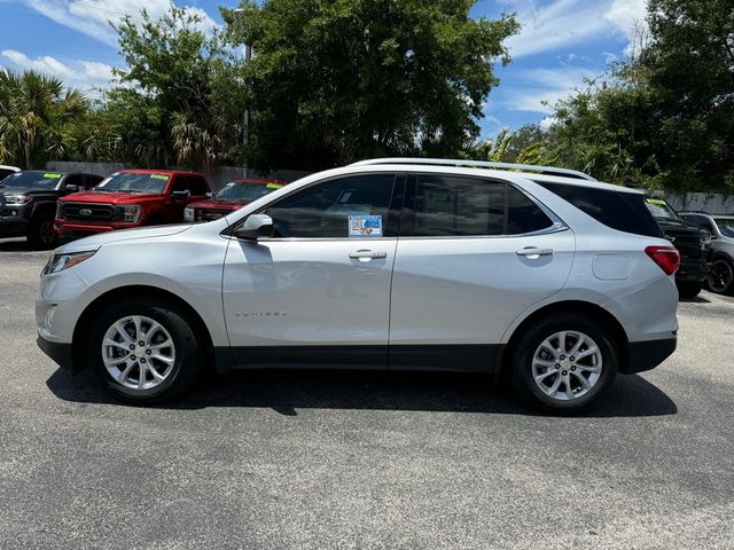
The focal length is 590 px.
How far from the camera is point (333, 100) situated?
14930mm

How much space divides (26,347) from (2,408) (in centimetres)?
160

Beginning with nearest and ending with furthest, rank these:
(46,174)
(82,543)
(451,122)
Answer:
(82,543), (46,174), (451,122)

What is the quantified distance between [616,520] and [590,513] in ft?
0.42

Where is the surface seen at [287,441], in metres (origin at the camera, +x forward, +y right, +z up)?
(3.82, -0.52, -1.08)

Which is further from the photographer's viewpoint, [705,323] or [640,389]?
[705,323]

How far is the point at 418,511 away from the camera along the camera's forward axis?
307 cm

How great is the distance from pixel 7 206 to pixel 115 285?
31.9 ft

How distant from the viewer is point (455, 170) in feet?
14.6

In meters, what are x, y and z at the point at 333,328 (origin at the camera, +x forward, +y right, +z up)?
(4.19, -0.24, -0.38)

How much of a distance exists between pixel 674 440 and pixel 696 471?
473mm

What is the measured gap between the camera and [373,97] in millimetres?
14516

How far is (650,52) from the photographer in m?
20.2

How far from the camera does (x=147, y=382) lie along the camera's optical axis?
4.26 m

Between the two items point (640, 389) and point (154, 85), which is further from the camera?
point (154, 85)

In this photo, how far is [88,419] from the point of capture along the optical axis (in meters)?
4.03

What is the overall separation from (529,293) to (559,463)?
1.17m

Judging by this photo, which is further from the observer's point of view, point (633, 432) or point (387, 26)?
point (387, 26)

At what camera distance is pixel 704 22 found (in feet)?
58.7

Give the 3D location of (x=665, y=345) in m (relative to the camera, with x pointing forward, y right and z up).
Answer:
(4.38, 2.22, -0.52)

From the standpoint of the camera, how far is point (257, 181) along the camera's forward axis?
12.4 metres

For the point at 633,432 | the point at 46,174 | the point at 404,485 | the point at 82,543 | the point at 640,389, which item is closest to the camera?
the point at 82,543

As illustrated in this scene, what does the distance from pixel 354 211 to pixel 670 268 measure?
7.71 feet
